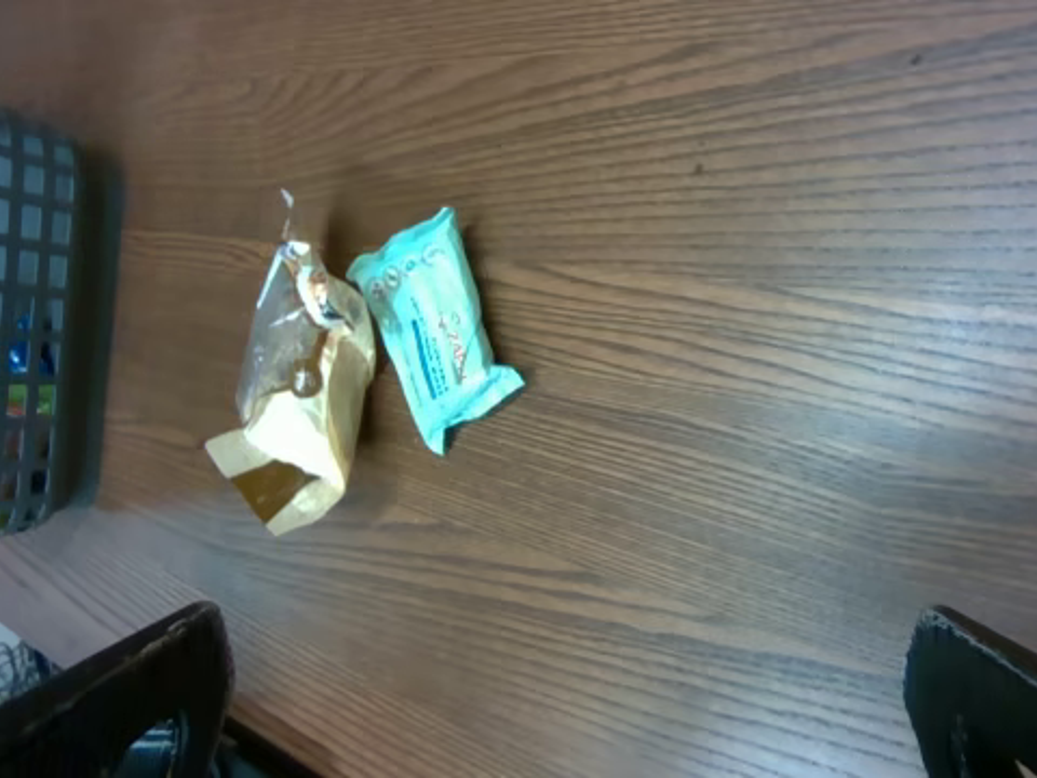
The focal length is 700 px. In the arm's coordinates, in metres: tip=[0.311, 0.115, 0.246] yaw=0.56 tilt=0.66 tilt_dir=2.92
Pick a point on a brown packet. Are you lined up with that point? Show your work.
Brown packet: pixel (284, 457)
Going straight down, the gripper lands at: (838, 471)
Error right in the image ≈ -0.304 m
Error up in the image ≈ -0.004 m
Image right, in the arm's axes = (cos(yaw), sin(yaw)) = (cos(0.56), sin(0.56)) = (0.847, 0.531)
Image up, in the arm's axes = (-sin(yaw), cos(yaw)) = (-0.531, 0.847)
Move = error right × image right + error up × image up = -0.304 × (0.847, 0.531) + (-0.004) × (-0.531, 0.847) = (-0.255, -0.165) m
Goal = tip + move = (0.311, 0.115) + (-0.255, -0.165) = (0.056, -0.050) m
Distance to move = √((-0.255)² + (-0.165)²) = 0.304 m
Lined up (within 0.02 m)? 0.304 ≥ 0.02, so no
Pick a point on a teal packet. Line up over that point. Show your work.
Teal packet: pixel (413, 279)
Going straight down, the gripper lands at: (838, 471)
Error right in the image ≈ -0.228 m
Error up in the image ≈ 0.101 m
Image right, in the arm's axes = (cos(yaw), sin(yaw)) = (cos(0.56), sin(0.56)) = (0.847, 0.531)
Image up, in the arm's axes = (-sin(yaw), cos(yaw)) = (-0.531, 0.847)
Move = error right × image right + error up × image up = -0.228 × (0.847, 0.531) + 0.101 × (-0.531, 0.847) = (-0.247, -0.036) m
Goal = tip + move = (0.311, 0.115) + (-0.247, -0.036) = (0.064, 0.079) m
Distance to move = √((-0.247)² + (-0.036)²) = 0.250 m
Lined up already (within 0.02 m)? 0.250 ≥ 0.02, so no
